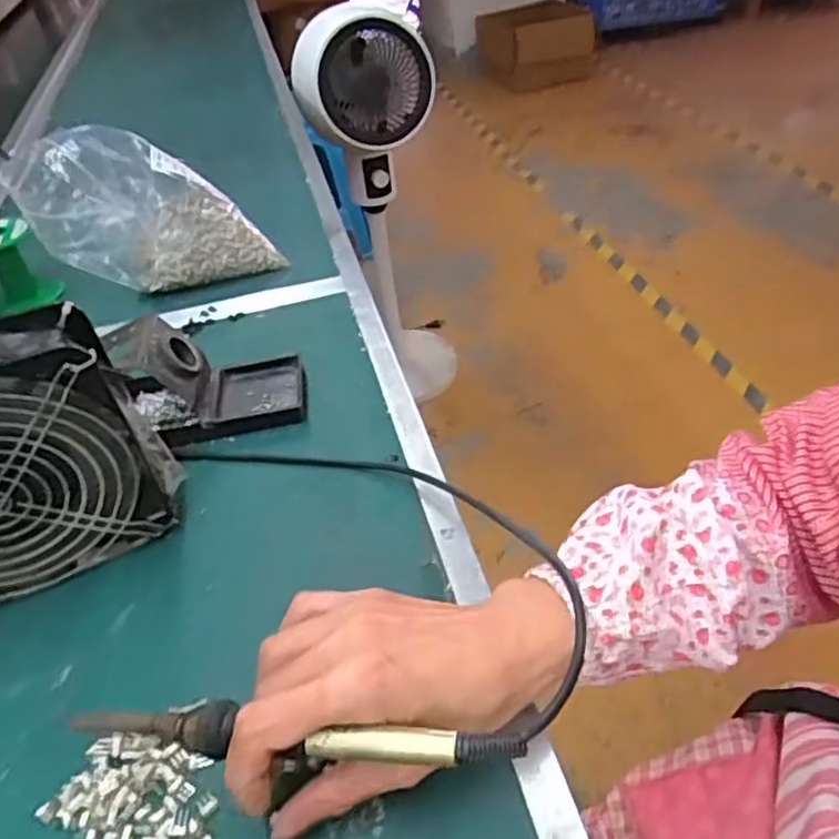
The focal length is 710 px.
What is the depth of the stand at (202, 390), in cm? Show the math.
Edge pixels: (112, 367), (303, 367)
True size ≈ 13.7 cm
Size in the image = 303 - 112 = 191 px
Depth = focal length · true size / size in the image = 710 · 13.7 / 191 = 50.9 cm
